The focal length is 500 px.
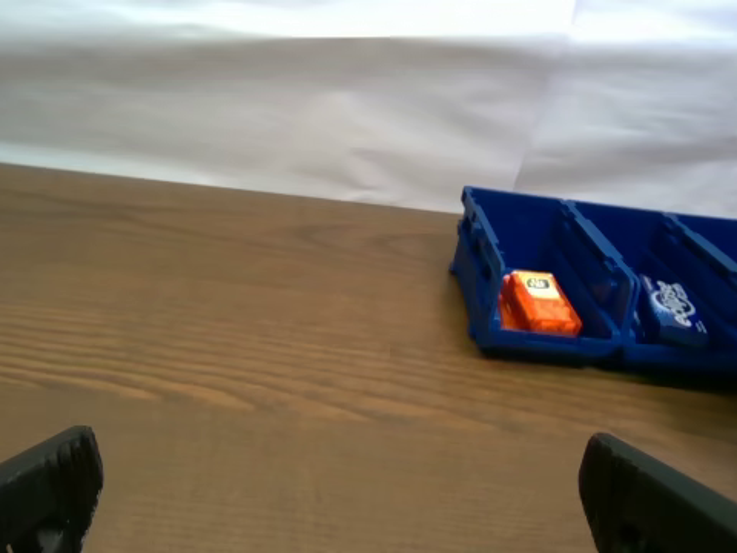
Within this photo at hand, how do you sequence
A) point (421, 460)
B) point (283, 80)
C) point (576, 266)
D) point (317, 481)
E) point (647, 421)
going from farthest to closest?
point (283, 80), point (576, 266), point (647, 421), point (421, 460), point (317, 481)

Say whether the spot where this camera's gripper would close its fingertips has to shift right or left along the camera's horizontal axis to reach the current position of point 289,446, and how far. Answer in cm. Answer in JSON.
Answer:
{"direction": "left", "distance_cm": 4.0}

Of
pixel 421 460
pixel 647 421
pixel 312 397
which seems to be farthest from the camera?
pixel 647 421

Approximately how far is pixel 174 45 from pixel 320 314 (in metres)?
0.344

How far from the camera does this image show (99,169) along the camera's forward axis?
23.06 inches

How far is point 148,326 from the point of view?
365 mm

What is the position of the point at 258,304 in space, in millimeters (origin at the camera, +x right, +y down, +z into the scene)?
(-92, 24, 410)

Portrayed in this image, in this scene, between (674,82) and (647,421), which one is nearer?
(647,421)

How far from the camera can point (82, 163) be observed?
0.581 meters

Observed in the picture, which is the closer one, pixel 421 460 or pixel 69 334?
pixel 421 460

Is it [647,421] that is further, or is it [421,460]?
[647,421]

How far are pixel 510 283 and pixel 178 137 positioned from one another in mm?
413

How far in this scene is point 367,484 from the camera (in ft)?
0.928

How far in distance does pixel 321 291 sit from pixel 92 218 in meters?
0.254

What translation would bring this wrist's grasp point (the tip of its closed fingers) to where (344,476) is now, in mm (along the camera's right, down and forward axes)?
(-7, 79, 188)

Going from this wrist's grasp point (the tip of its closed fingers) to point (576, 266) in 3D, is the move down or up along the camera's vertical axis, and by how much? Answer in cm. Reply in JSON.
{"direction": "up", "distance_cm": 4.4}

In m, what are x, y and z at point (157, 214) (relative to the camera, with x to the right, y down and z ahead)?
(-0.226, -0.067, 0.517)

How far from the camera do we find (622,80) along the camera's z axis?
569mm

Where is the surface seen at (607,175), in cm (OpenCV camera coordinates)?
(29.2, -12.4, 63.5)

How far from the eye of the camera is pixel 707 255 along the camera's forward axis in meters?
0.424

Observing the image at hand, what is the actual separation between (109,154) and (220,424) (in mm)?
429

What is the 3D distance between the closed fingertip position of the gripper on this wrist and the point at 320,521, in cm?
18.8

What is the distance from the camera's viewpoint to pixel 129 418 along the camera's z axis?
0.291m

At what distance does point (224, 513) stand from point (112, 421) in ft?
0.307

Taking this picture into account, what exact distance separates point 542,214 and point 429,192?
0.170 meters

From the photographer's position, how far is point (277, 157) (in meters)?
0.591

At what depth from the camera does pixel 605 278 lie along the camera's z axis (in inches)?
15.33
